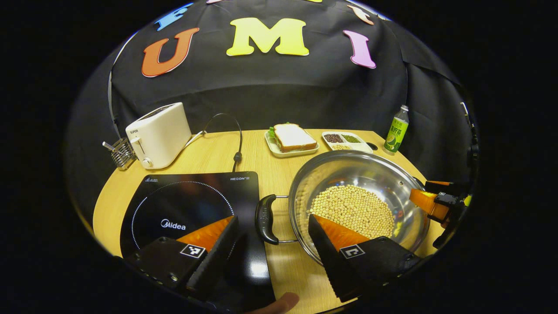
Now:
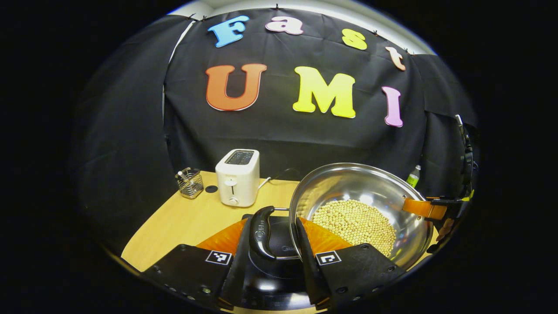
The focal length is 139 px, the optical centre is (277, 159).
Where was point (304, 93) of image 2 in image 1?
[240, 39]
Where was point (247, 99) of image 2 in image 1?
[178, 58]
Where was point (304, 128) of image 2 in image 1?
[240, 72]
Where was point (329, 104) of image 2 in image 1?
[272, 44]
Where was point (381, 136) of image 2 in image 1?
[349, 75]
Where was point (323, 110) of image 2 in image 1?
[265, 50]
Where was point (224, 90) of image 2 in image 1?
[157, 59]
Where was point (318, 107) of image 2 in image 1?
[258, 48]
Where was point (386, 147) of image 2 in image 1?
[359, 92]
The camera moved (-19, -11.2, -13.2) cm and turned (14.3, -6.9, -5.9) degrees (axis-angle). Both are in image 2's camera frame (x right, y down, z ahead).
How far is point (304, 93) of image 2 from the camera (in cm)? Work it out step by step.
Match in image 1: (240, 39)
Lens distortion: too large to triangulate
Depth ≈ 62.3 cm
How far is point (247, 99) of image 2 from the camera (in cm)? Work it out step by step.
Match in image 1: (178, 58)
Lens distortion: too large to triangulate
Depth ≈ 62.6 cm
